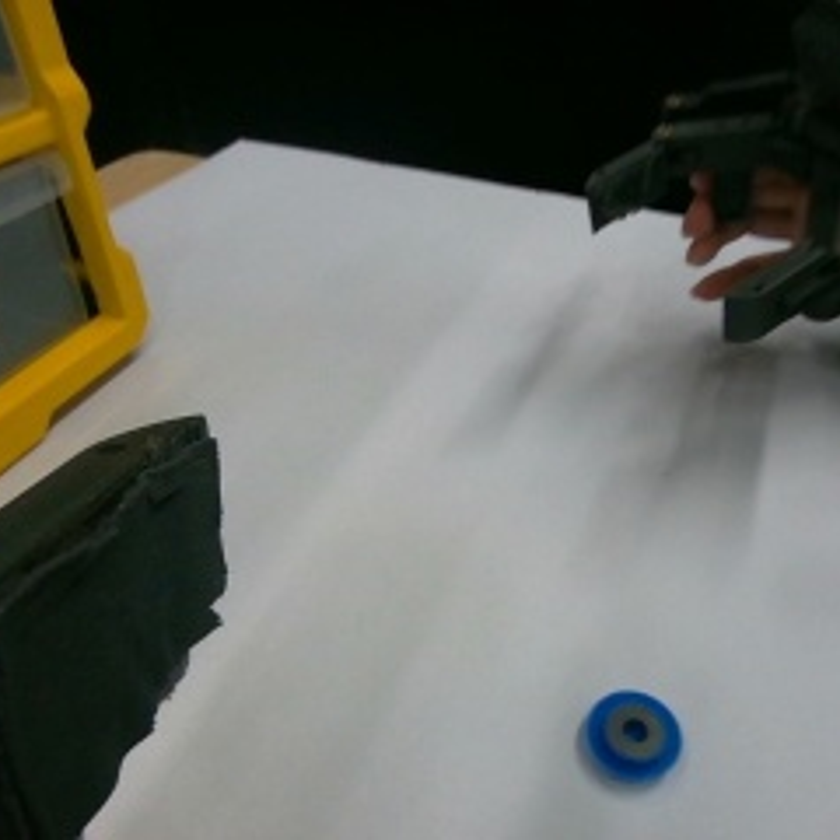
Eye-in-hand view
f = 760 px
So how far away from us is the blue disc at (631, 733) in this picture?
9.2 in
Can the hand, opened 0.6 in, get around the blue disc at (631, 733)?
nope
